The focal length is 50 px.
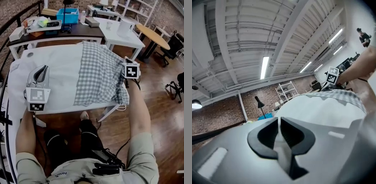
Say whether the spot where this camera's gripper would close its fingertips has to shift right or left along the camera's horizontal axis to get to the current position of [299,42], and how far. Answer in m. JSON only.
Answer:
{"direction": "right", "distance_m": 0.833}

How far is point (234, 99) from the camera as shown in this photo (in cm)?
211.2

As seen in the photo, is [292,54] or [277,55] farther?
[292,54]

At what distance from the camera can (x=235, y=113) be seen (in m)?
1.931

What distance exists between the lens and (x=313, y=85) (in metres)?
3.099

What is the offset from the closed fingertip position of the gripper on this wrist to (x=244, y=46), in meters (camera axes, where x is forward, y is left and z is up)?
(1.005, 1.211, 1.477)

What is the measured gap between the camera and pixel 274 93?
3276 mm

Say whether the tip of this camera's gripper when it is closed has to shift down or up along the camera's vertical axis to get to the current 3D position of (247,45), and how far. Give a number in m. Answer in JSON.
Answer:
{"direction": "up", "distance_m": 1.531}

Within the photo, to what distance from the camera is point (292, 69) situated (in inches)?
137.54

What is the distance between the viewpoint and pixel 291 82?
3.402 m

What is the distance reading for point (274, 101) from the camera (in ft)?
10.112

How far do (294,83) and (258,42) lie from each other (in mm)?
3682

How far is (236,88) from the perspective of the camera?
7.320 ft

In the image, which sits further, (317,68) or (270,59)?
(317,68)

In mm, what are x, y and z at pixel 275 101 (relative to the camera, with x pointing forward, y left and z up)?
(3132, 467, -540)

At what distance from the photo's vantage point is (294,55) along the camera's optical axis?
275.4 centimetres

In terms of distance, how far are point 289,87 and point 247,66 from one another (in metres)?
2.936

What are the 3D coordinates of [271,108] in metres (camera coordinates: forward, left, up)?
(2.858, 0.646, -0.921)

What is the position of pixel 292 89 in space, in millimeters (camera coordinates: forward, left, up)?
(3288, -512, 141)

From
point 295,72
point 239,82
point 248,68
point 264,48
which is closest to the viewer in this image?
point 264,48

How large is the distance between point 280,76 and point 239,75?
7.942ft

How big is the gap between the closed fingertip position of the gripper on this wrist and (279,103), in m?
3.144

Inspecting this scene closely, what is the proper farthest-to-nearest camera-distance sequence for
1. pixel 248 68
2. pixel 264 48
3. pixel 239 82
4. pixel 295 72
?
pixel 295 72 → pixel 239 82 → pixel 248 68 → pixel 264 48

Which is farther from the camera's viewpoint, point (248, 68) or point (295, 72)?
point (295, 72)

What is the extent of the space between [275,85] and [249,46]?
2.605m

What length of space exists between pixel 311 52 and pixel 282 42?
2700mm

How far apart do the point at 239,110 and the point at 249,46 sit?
2.761 metres
